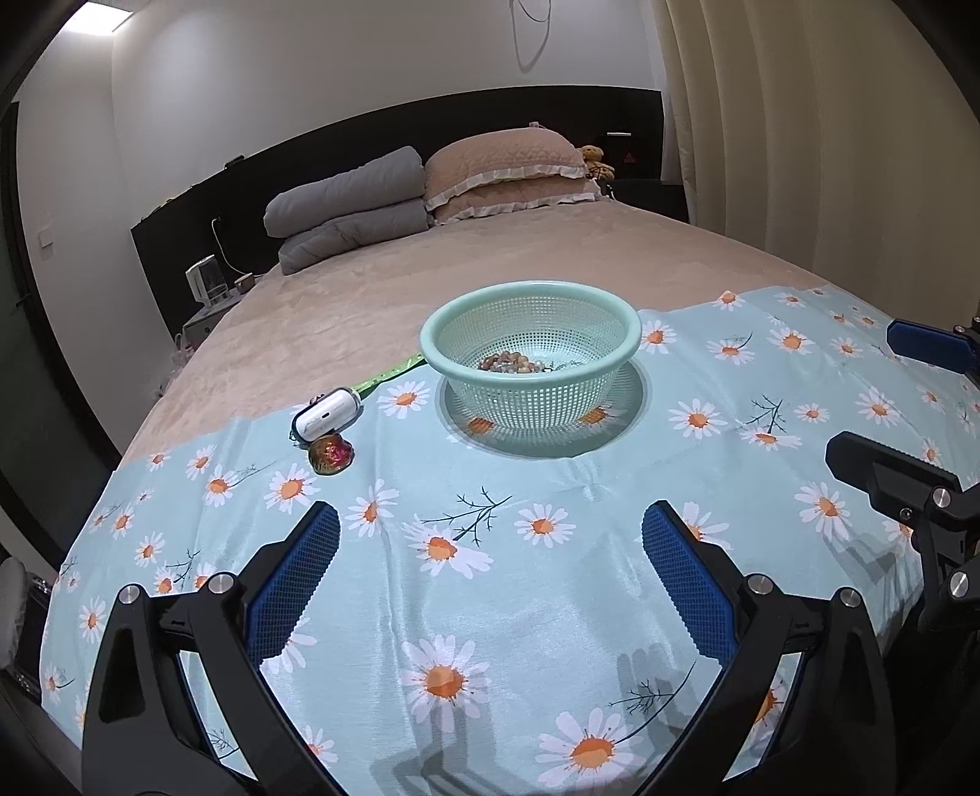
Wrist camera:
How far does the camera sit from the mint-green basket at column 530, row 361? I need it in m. 0.433 m from the camera.
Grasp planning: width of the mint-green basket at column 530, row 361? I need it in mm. 173 mm
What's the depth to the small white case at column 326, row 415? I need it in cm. It's roughly 38.0 cm from the lens.
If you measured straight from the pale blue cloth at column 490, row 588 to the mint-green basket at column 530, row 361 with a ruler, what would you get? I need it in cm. It comes to 27.0 cm.
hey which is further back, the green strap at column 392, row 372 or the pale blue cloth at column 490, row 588 The green strap.
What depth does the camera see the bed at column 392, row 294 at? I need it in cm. The depth is 71.3 cm.
